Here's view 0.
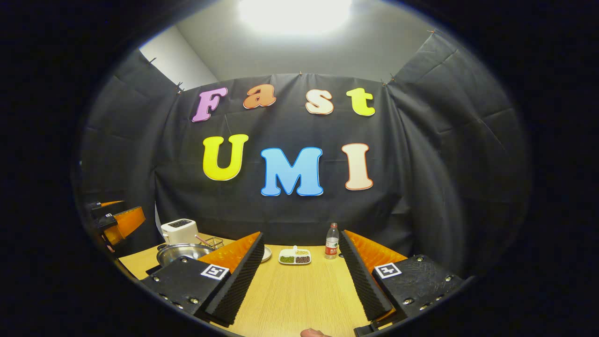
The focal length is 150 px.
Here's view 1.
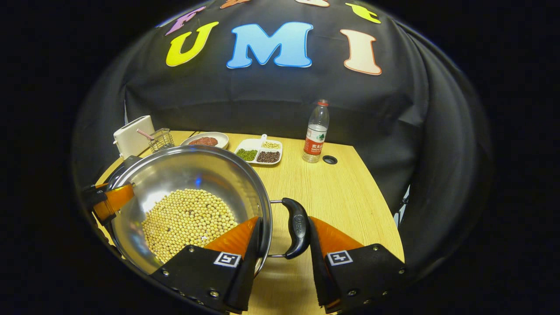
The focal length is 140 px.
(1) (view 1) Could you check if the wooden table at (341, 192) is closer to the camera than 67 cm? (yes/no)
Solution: yes
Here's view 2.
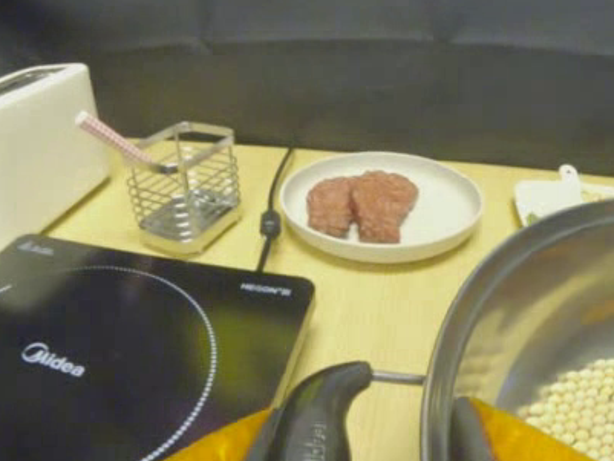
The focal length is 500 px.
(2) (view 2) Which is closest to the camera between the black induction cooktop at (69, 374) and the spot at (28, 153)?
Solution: black induction cooktop at (69, 374)
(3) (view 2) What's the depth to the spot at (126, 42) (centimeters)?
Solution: 65.4
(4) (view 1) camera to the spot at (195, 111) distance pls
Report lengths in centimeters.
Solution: 57.3
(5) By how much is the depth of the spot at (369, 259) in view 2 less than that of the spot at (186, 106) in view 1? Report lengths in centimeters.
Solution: 11.5
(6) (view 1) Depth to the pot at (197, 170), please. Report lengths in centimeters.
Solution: 21.9
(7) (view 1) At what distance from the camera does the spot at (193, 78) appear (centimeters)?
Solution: 46.7
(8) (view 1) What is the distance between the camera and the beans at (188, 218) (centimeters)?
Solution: 16.7
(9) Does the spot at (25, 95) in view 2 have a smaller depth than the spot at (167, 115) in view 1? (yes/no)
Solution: yes
